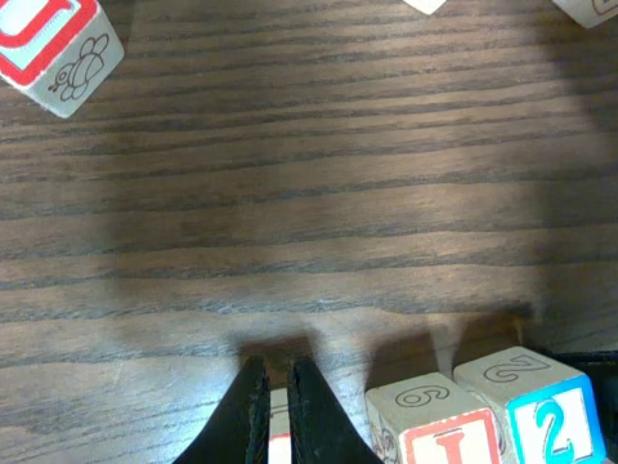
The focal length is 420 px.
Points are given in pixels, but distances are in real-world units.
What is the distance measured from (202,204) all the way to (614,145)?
0.528ft

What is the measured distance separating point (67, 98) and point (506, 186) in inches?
6.04

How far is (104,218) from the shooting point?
0.130 metres

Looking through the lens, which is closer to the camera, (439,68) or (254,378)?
(254,378)

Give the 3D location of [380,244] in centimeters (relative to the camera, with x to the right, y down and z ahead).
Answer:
(2.5, 0.4, 15.1)

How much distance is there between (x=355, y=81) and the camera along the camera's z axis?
0.486 feet

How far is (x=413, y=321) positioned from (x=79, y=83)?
0.443ft

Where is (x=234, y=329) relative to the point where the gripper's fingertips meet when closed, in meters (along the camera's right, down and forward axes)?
(-0.017, -0.001, 0.045)

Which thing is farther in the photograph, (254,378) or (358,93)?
(358,93)

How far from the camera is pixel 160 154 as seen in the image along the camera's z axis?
13.4 cm

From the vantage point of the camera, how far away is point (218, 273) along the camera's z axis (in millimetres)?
139

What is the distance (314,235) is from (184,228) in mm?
44

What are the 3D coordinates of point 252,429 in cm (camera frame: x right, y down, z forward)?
(-0.9, 3.1, 6.5)

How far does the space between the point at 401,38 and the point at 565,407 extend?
0.133 m

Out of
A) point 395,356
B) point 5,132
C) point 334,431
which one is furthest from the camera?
point 395,356

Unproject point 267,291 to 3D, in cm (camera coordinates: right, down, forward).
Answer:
(-1.5, 2.0, 14.2)

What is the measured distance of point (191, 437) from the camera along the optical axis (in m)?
0.138

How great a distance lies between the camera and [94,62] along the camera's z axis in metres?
0.117

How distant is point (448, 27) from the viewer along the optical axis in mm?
156

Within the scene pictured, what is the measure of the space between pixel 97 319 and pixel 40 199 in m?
0.042

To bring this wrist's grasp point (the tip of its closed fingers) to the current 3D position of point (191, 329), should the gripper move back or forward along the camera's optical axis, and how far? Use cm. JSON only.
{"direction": "forward", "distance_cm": 4.2}

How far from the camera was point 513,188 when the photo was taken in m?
0.163

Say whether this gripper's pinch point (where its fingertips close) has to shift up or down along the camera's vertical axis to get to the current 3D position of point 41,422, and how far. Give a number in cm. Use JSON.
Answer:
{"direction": "down", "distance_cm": 2.7}

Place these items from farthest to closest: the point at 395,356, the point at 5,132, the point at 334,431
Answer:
1. the point at 395,356
2. the point at 5,132
3. the point at 334,431

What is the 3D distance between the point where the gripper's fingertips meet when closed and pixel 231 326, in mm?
49

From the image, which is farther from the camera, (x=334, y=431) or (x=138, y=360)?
(x=138, y=360)

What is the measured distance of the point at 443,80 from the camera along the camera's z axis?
0.156 meters
